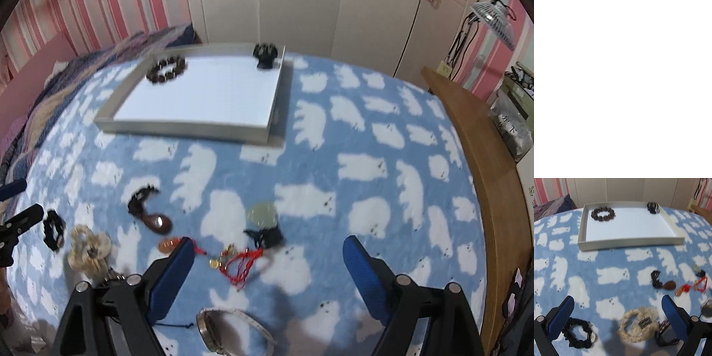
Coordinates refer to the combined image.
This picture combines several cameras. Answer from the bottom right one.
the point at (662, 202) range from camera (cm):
109
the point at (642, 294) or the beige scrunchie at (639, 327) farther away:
point at (642, 294)
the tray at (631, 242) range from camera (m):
0.28
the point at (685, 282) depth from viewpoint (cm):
25
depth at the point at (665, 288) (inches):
9
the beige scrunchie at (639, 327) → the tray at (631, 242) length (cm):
21
